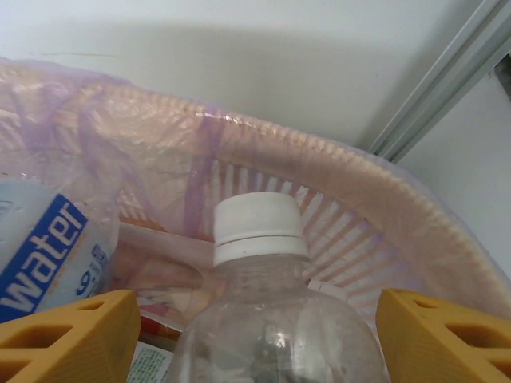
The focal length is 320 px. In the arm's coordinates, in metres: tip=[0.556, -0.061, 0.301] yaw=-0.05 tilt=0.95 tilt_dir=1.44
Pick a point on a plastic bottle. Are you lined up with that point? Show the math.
Plastic bottle: pixel (245, 323)
Spot straight below the gripper: (258, 305)
Offset right in the picture ≈ -0.004 m
Offset up in the picture ≈ -0.005 m
Picture right, in the arm's axes = (cos(yaw), sin(yaw)) = (cos(-0.05), sin(-0.05)) = (0.999, -0.050)
Picture up, in the arm's axes = (-sin(yaw), cos(yaw)) = (0.050, 0.999)
Move = offset right × picture right + offset up × picture up = -0.004 × (0.999, -0.050) + (-0.005) × (0.050, 0.999) = (-0.004, -0.005) m
Goal = tip + move = (0.556, -0.061) + (-0.004, -0.005) = (0.552, -0.066) m
Distance to move = √((-0.004)² + (-0.005)²) = 0.006 m
Lined up (within 0.02 m)? 0.006 < 0.02, so yes
